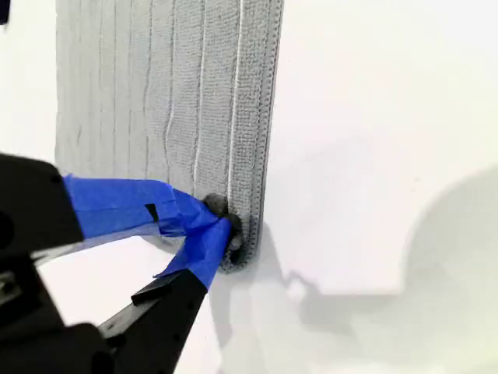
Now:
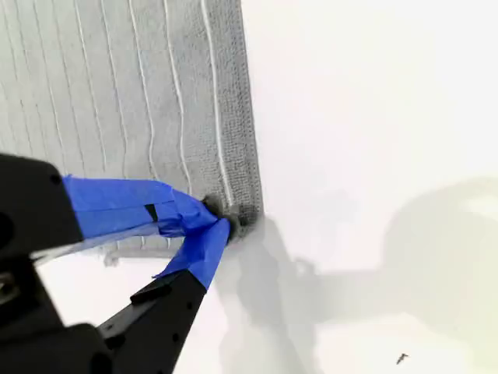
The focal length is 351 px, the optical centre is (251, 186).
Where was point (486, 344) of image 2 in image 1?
out of view
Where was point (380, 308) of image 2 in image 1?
out of view
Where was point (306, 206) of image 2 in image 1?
out of view
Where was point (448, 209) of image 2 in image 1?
out of view
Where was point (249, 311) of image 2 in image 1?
out of view
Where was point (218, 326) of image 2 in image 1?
out of view
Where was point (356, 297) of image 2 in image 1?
out of view
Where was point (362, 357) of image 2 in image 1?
out of view
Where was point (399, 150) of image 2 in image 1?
out of view
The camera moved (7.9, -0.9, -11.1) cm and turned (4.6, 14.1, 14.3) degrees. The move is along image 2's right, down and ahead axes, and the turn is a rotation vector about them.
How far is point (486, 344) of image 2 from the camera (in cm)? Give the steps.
In image 1: out of view, so can't triangulate
Depth by eye ≈ 11.8 cm
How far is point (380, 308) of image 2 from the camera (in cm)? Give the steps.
In image 1: out of view, so can't triangulate
Depth by eye ≈ 13.7 cm
